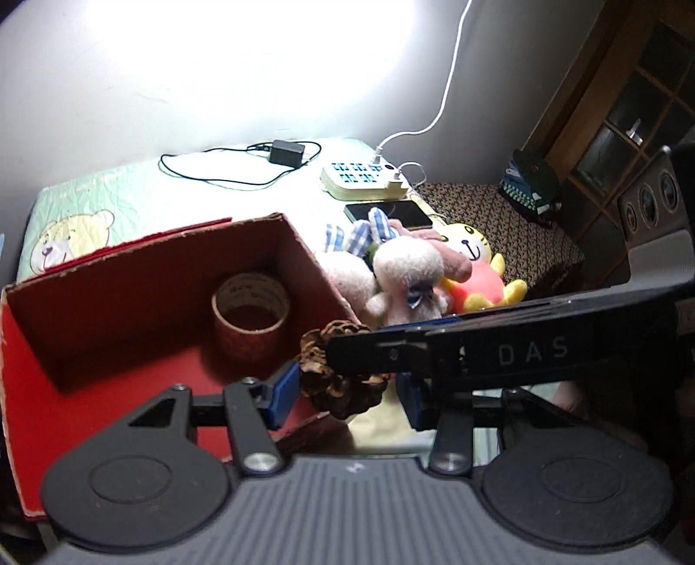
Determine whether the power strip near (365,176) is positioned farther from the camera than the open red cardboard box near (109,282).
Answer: Yes.
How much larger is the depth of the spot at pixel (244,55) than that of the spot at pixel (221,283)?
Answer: About 138 millimetres.
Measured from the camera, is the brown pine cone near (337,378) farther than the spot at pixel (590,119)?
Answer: No.
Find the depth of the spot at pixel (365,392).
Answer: About 152 millimetres.
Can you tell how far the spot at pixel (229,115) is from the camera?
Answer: About 542 millimetres.
